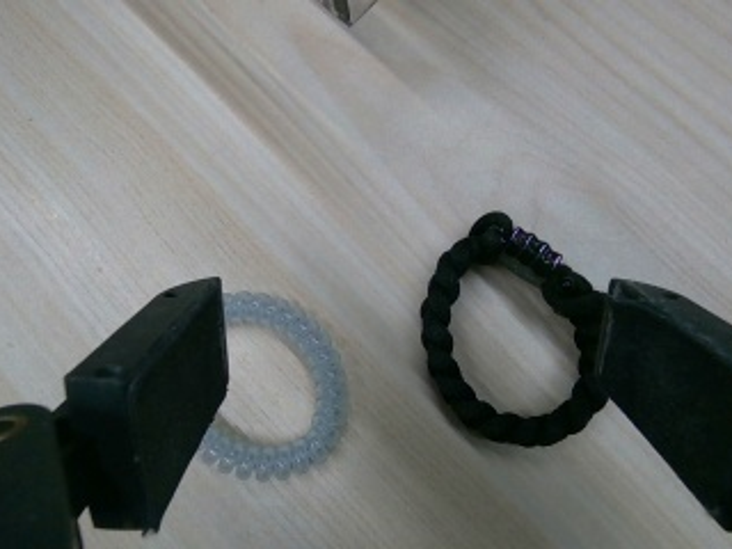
(1) how far away is the worktop at pixel <58, 138> from point <174, 202>
Measure in inches.
Solution: 1.7
(2) What's the depth of point <229, 115> in this frame? Measure in inches.
Solution: 6.0
(3) Let me know the depth of the worktop at pixel <58, 138>. Measure in inches.
Solution: 6.1
(4) distance from camera to point <392, 126>? Measure in inches.
Solution: 5.8
